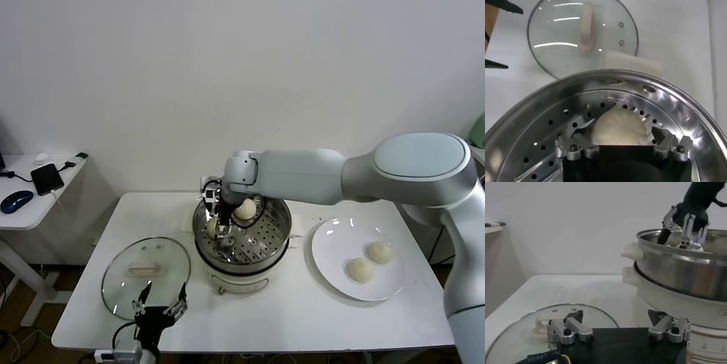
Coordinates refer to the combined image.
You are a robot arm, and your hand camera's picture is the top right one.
**Question:** Please report how much more distance separates the camera from the spot at pixel [715, 20] than from the spot at pixel [505, 152]. Use centimetres. Roughly is fine. Reply in plain English.
**Answer:** Just about 26 centimeters.

**Question:** Which is the more distant of the spot at pixel [532, 16] and the perforated tray located at [543, 143]? Reply in plain English.
**Answer:** The spot at pixel [532, 16] is the more distant one.

**Question:** Depth to the spot at pixel [643, 90], please. Use centimetres. Roughly is fine. Reply in plain English.
**Answer:** Around 25 centimeters.

**Question:** Depth ordering question: the spot at pixel [722, 145] in front of the spot at pixel [491, 18] relative to the camera?
**Answer:** yep

**Question:** Please tell me the depth of the spot at pixel [651, 84] as seen from the camera. Use centimetres. Roughly is fine. Reply in plain English.
**Answer:** About 24 centimeters.

**Question:** Report the point-to-point distance between the perforated tray located at [543, 143] and the spot at pixel [651, 84]. Use centimetres. Roughly is fine. Reply in plain English.
**Answer:** 19 centimeters

